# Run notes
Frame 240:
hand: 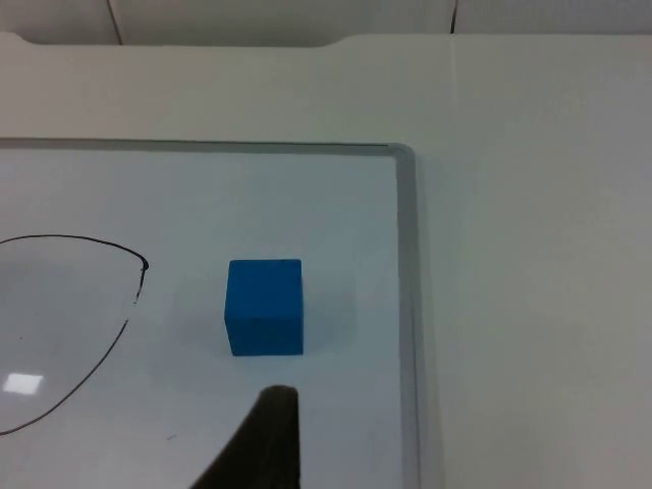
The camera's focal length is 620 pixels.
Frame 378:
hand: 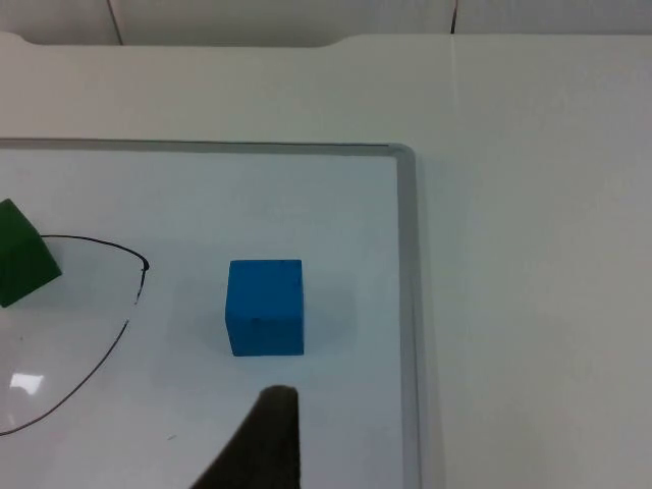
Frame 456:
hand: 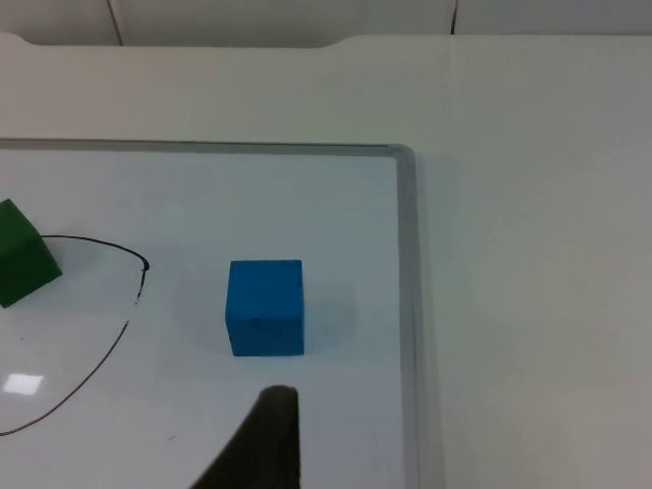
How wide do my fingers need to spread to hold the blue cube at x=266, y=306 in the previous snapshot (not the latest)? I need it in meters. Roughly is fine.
0.05 meters
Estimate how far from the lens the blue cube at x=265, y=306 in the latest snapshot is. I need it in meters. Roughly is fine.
0.39 meters
